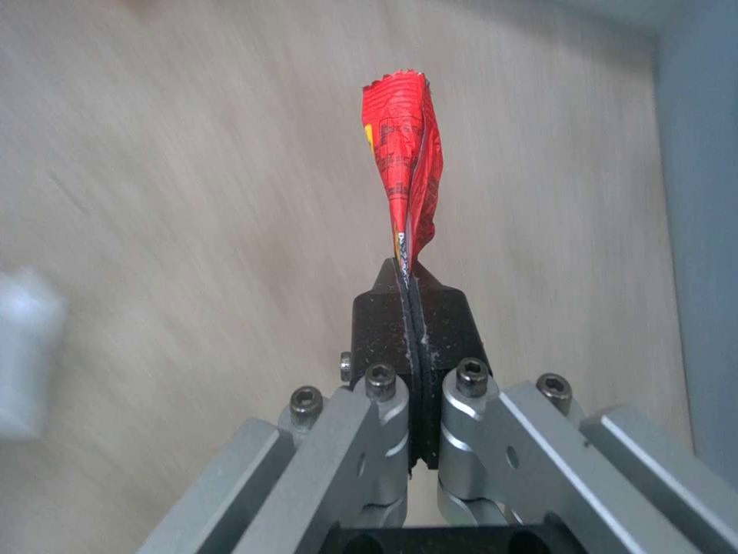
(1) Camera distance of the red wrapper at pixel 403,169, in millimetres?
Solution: approximately 130 millimetres
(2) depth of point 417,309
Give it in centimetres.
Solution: approximately 11.6 centimetres
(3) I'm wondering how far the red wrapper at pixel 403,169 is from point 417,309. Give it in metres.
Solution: approximately 0.038 metres
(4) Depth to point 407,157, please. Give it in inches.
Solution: approximately 5.1 inches
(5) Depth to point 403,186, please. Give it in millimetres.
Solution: approximately 130 millimetres
